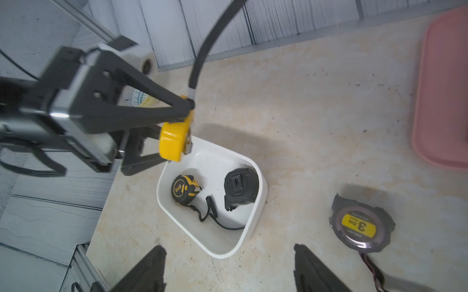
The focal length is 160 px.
[request] For this image, determine the depth of the yellow tape measure @ (172, 141).
[reply] 5.4 in.
[request] Does the yellow tape measure @ (172, 141) appear on the left or right relative to the tool tip?
[reply] Left.
